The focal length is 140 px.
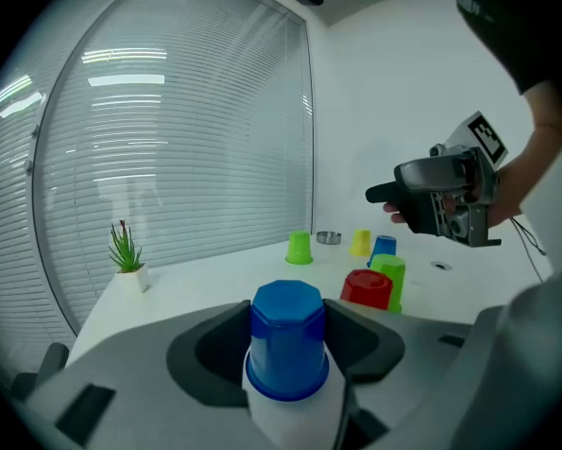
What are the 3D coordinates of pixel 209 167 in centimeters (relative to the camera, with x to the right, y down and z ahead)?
(-22.9, -18.3, 41.3)

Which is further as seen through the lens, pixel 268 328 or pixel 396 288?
pixel 396 288

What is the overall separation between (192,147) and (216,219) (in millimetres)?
242

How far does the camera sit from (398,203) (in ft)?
0.59

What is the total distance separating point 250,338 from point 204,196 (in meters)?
0.43

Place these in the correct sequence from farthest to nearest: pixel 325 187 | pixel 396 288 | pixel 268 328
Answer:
pixel 325 187, pixel 396 288, pixel 268 328

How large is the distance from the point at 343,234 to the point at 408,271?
1.240 feet

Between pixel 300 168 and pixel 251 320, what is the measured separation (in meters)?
0.69

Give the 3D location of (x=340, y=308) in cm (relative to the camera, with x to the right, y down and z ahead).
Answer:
(3.5, 4.9, 7.2)

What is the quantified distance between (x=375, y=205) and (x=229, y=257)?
581 mm

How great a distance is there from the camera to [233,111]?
0.42 m

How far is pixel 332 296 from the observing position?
223 mm

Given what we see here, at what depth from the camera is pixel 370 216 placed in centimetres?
54.0

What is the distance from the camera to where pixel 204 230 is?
1.411 feet

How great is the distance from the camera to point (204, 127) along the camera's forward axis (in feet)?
1.24

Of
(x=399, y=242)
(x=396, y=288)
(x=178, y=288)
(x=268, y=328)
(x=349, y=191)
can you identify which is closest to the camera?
(x=268, y=328)

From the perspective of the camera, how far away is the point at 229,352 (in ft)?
0.20

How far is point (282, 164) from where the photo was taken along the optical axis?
1.961ft

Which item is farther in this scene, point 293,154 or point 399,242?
point 293,154

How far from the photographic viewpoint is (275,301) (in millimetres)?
87

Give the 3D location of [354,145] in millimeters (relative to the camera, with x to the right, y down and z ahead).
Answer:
(327, -361, 550)

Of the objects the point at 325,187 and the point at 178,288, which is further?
the point at 325,187

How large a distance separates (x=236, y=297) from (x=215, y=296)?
0.123ft
